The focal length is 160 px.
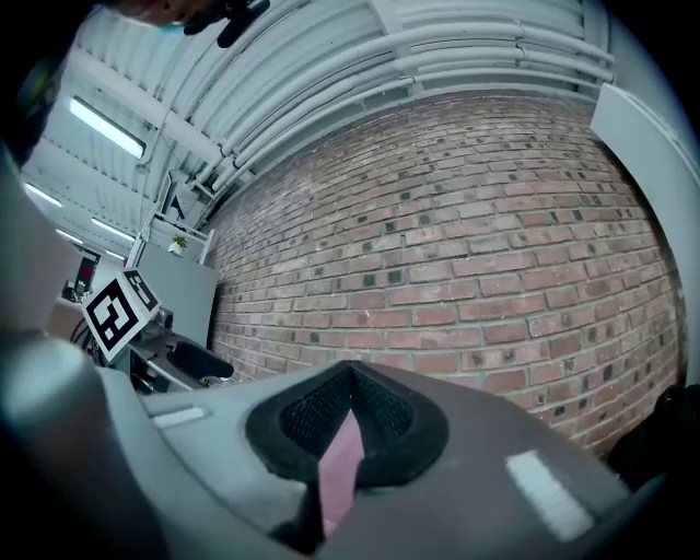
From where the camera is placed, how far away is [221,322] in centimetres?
86.8

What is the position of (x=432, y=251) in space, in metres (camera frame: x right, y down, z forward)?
(0.235, -0.081, 0.441)

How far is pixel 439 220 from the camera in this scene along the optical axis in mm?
456

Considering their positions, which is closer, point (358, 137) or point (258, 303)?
point (258, 303)

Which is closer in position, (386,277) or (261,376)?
(386,277)

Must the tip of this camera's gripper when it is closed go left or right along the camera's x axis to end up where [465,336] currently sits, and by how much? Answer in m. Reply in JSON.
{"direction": "right", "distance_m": 0.286}

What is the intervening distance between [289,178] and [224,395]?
4.084ft

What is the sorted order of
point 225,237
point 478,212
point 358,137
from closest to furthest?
point 478,212
point 358,137
point 225,237

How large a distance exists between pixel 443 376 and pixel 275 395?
0.422 meters

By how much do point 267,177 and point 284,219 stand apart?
773 millimetres

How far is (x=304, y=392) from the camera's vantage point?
6.6cm

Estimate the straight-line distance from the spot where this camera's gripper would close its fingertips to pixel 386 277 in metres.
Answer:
0.396

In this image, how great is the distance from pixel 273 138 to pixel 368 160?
0.893 m

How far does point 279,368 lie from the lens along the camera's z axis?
1.846ft

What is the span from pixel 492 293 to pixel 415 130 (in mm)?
823

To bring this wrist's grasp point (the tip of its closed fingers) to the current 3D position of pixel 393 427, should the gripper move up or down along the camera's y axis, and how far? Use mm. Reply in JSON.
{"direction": "down", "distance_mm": 19}

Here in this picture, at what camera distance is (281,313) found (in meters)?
0.633

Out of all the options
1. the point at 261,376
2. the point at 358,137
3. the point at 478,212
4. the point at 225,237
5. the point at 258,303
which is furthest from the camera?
the point at 225,237

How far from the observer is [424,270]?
0.436 m

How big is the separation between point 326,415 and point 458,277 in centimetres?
44.0

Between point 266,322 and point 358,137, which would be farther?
point 358,137

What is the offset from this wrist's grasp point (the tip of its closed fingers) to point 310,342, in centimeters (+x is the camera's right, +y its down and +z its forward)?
(-13.0, 16.3, 42.8)

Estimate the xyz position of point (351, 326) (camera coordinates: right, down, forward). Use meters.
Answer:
(0.004, 0.142, 0.486)

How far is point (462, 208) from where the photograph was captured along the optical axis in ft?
1.415

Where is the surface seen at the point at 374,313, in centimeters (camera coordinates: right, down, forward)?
(7.0, 9.8, 46.5)

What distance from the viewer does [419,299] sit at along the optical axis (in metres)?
0.421

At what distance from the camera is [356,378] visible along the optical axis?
9.6 centimetres
